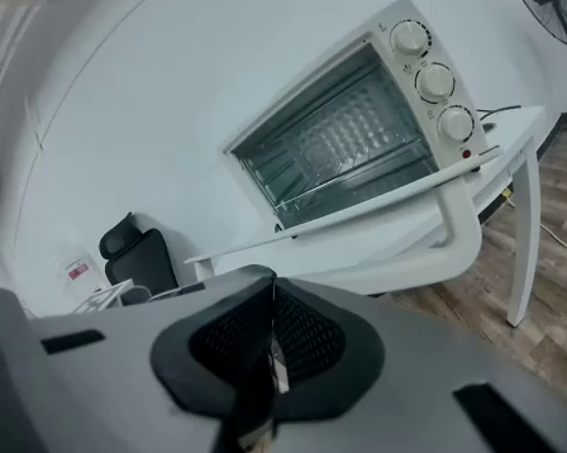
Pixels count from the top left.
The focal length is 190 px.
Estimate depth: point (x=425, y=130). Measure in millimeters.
203 mm.
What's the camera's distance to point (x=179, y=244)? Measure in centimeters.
96 cm.
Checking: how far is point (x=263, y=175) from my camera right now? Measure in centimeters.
42 cm.
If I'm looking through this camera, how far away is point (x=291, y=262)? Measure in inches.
15 in.
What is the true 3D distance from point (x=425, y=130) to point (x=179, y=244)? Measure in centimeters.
109 cm.
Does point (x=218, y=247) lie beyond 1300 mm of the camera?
No.
